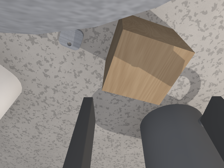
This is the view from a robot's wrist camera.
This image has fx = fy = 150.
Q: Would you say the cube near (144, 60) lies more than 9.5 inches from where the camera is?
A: No
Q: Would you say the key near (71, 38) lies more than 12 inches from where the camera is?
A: No
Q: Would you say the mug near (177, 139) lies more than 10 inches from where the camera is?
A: No
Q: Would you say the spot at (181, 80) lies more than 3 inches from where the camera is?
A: Yes
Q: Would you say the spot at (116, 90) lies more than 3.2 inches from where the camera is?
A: Yes
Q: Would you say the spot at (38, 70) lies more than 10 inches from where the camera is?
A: No
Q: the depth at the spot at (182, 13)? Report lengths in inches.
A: Around 5.1 inches
